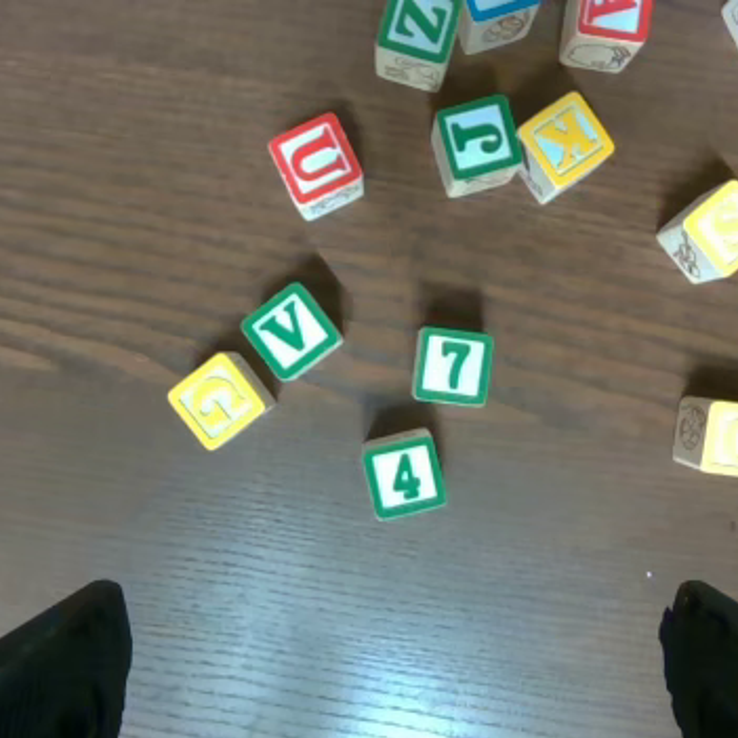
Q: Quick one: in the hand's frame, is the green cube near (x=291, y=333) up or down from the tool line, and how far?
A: 3.4 cm down
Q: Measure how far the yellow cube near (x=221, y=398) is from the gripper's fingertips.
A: roughly 19.8 cm
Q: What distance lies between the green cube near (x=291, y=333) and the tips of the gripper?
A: roughly 19.5 cm
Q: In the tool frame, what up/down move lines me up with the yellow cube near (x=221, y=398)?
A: 5.8 cm down
